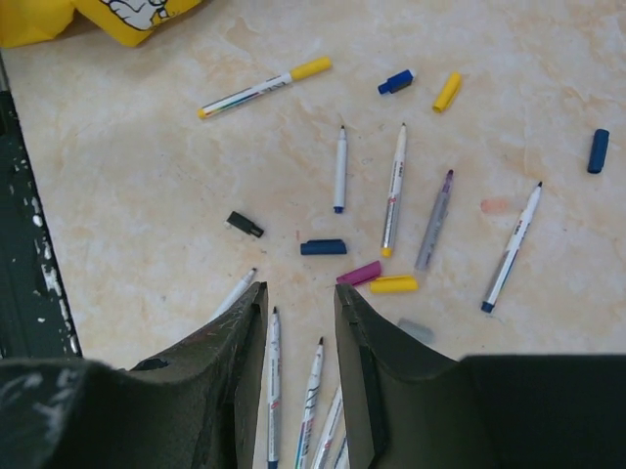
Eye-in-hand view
Which of the point at (461, 420) or the point at (106, 254) is the shorter distance from the camera?
point at (461, 420)
In this picture, how far from the camera is the point at (585, 151) (inches)?
14.4
From the camera's viewpoint, is the point at (475, 410) closer in than the point at (308, 91)?
Yes.
camera to the point at (471, 46) distance pls
In inches, please.
15.3
From the point at (106, 254), how far is the point at (65, 100) (inches)?
6.7
Estimate the distance that separates the point at (475, 410) and the point at (471, 46). In inches, please.
17.2
i need the depth for the point at (65, 100)
In inches, please.
15.3
